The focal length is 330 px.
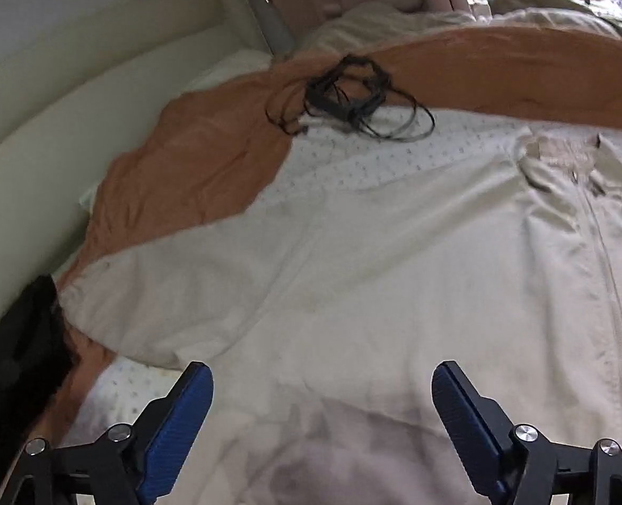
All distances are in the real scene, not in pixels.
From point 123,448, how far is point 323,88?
597mm

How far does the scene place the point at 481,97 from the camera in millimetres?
479

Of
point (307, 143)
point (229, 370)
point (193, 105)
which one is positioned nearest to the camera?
point (229, 370)

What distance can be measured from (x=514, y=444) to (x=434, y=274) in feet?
0.736

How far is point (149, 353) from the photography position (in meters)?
0.318

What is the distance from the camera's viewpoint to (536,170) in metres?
0.315

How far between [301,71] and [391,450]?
2.333 feet

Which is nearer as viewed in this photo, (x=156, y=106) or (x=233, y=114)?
(x=233, y=114)

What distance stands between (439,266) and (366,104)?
14.21 inches

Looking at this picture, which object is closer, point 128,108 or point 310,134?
point 310,134

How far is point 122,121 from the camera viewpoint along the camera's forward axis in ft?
2.752

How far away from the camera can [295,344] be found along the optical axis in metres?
0.264

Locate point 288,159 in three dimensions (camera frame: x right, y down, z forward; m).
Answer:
(-0.040, -0.168, 0.571)

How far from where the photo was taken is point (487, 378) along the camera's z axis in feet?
0.608

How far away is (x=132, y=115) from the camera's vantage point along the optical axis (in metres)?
0.865

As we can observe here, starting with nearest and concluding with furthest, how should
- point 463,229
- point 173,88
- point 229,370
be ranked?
point 229,370 < point 463,229 < point 173,88

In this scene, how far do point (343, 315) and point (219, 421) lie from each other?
0.135 meters

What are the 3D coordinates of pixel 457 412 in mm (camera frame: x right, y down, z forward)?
(45, 48, 84)

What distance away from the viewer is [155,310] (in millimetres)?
374

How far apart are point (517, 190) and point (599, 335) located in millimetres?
201

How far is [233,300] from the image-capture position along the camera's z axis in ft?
1.115

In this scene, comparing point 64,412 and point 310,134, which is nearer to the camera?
point 64,412

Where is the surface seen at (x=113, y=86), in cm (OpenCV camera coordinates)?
(-62.7, -54.3, 80.4)
